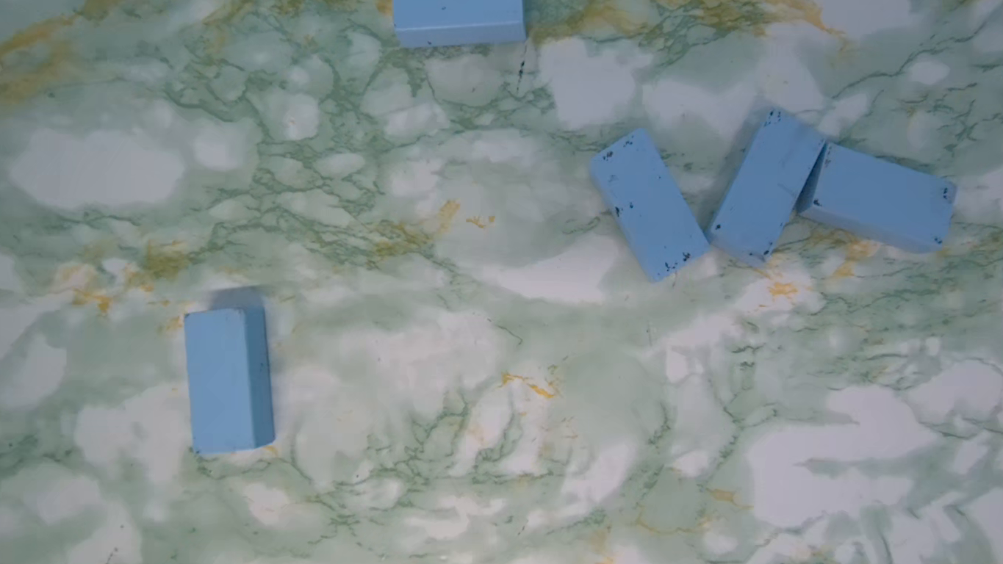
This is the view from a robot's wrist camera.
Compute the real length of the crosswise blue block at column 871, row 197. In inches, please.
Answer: Around 2.6 in
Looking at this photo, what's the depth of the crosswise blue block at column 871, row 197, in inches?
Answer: Around 8.8 in
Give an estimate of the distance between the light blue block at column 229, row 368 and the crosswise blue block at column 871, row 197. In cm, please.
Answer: Around 29.5 cm
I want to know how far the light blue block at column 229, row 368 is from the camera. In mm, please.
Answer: Around 218 mm
